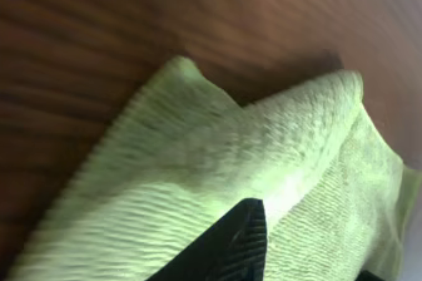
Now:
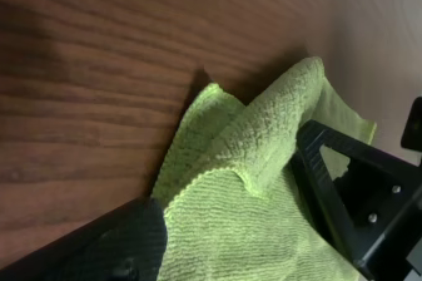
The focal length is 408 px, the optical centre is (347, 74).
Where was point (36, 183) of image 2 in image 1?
out of view
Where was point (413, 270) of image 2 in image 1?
out of view
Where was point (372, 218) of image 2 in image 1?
out of view
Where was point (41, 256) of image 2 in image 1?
on the gripper
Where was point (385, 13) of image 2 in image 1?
out of view
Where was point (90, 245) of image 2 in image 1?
on the gripper
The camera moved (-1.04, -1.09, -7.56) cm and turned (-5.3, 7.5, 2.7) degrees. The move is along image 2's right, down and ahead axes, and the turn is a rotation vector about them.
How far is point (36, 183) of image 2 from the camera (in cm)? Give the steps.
In image 1: out of view, so can't triangulate
Depth by eye ~ 11.8 cm
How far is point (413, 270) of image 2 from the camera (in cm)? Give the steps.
In image 1: out of view, so can't triangulate
Depth by eye ~ 21.8 cm
